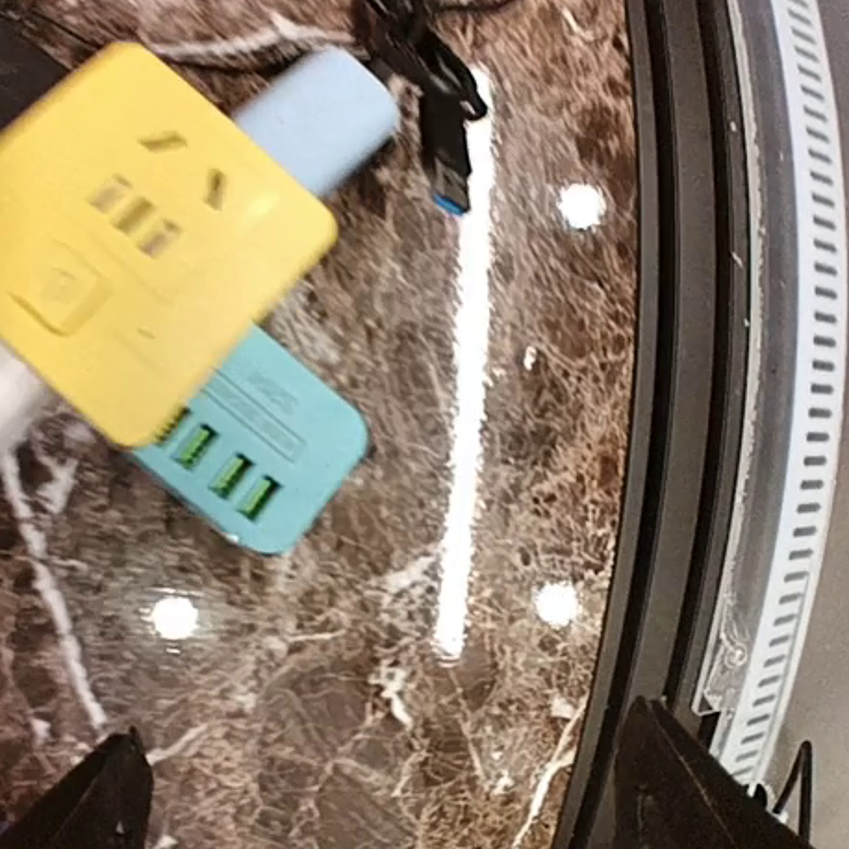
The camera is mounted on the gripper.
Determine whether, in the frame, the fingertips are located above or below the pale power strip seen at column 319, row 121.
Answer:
Below
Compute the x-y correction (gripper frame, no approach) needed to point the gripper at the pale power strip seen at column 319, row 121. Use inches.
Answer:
0.3 inches left; 3.8 inches up
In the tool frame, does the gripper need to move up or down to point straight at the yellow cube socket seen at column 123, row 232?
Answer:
Up
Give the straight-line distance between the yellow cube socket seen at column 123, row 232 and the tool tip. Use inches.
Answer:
About 3.9 inches
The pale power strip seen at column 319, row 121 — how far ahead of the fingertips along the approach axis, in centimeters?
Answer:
About 8.4 centimeters
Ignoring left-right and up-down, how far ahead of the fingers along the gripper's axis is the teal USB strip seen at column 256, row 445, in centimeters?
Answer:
About 9.1 centimeters
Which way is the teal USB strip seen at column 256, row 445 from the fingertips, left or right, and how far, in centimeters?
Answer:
2.5 centimeters left
